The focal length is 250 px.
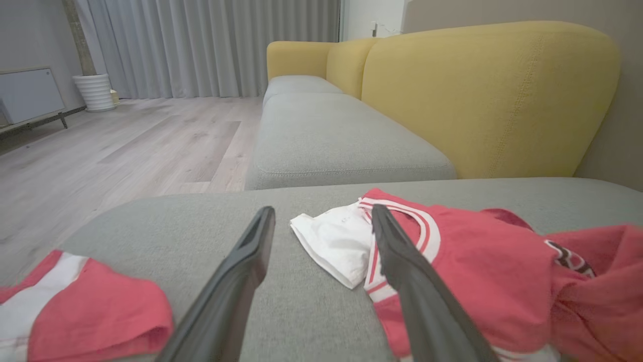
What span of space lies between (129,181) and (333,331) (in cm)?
141.5

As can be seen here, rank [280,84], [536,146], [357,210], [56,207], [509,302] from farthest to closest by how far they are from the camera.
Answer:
[280,84]
[56,207]
[536,146]
[357,210]
[509,302]

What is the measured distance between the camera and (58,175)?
49.31 inches

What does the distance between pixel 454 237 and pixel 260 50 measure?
374.1cm

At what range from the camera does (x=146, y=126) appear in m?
2.080

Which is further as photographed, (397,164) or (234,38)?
(234,38)

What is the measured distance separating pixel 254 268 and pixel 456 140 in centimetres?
77.8

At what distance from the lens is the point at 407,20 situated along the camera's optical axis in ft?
5.146

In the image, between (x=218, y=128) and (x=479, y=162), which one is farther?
(x=218, y=128)

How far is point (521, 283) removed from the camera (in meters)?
0.157

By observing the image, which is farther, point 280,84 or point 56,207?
point 280,84

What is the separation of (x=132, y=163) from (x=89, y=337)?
157.9 cm

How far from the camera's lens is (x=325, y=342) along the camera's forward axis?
0.196 metres

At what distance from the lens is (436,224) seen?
24.0 cm

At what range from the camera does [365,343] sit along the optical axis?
0.642 feet

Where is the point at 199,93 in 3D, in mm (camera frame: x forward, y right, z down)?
(3386, -1706, -1377)

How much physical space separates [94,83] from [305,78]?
7.353 ft

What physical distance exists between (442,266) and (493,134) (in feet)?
1.831

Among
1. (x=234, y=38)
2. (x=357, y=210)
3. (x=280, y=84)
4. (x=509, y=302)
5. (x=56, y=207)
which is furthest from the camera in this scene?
(x=234, y=38)

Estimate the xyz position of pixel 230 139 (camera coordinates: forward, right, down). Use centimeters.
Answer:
(183.3, -67.8, -39.2)

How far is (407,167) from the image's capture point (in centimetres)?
62.2

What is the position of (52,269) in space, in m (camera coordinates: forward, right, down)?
(0.243, -0.284, 0.082)

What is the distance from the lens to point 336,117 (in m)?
0.894
